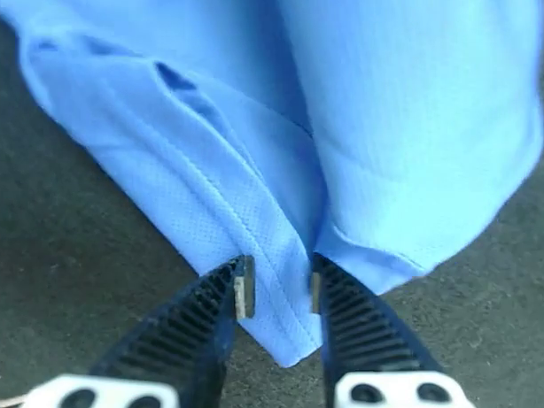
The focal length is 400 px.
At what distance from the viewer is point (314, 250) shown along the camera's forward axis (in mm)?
130

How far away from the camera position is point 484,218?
0.116 m

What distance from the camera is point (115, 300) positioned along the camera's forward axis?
0.148 metres

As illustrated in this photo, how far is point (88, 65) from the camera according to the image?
107mm

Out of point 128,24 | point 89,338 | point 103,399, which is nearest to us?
point 103,399

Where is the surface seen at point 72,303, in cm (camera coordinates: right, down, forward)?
(-7.4, 3.7, 14.9)

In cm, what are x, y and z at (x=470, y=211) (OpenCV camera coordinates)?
(5.6, 0.2, 11.4)

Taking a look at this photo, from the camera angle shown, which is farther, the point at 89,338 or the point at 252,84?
the point at 89,338

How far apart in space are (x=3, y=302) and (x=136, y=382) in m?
0.103

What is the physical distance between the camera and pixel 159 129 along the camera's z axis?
11.4cm

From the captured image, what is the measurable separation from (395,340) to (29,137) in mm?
116

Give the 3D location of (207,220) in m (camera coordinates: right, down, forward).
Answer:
(-0.020, 0.005, 0.124)

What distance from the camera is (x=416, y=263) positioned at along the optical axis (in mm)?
118

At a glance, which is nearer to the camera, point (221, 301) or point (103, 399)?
point (103, 399)

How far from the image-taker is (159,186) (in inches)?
4.74

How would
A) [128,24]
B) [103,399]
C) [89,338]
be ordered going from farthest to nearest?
[89,338], [128,24], [103,399]

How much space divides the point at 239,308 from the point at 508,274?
9.1 cm

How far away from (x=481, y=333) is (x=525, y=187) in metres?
0.059

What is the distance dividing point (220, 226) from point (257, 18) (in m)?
0.060

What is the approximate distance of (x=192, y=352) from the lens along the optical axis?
9.0 cm

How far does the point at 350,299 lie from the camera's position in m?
0.104

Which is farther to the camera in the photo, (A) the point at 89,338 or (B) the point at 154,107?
(A) the point at 89,338

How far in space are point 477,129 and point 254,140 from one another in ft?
0.194
